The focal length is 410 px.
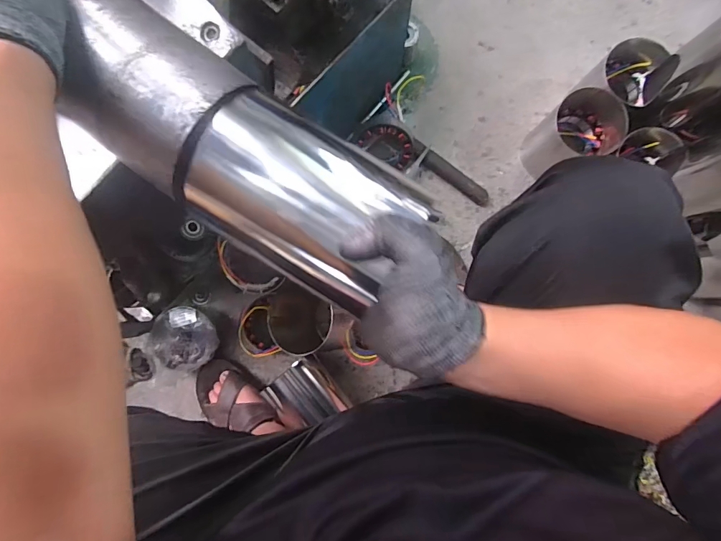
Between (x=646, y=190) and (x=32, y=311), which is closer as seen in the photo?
(x=32, y=311)

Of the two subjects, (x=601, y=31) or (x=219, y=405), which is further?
(x=601, y=31)

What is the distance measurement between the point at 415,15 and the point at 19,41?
0.824m

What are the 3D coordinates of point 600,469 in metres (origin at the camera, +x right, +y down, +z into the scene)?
(0.228, 0.189, 0.389)

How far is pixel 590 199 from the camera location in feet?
1.139

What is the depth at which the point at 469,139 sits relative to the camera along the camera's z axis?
849 millimetres

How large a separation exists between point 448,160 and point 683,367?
25.55 inches

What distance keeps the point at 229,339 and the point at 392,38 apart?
0.641 meters

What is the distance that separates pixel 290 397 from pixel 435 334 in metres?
0.530

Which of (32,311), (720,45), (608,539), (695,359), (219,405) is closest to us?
(32,311)

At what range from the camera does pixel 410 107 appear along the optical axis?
34.04 inches

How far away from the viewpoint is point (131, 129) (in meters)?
0.294

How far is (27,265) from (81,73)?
0.597ft

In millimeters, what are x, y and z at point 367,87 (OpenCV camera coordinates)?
(13, -336, 752)

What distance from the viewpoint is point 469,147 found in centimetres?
84.8

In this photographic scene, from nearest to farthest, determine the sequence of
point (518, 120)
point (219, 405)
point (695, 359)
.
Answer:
1. point (695, 359)
2. point (219, 405)
3. point (518, 120)

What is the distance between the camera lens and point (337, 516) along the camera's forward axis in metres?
0.294

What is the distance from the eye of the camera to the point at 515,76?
2.751 ft

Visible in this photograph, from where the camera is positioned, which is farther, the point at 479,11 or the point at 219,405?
the point at 479,11

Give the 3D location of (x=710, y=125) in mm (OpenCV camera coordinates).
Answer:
(592, -244, 692)

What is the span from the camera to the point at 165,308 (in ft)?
2.629

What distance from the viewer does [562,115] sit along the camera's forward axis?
0.772 m

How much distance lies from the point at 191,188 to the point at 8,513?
213 mm
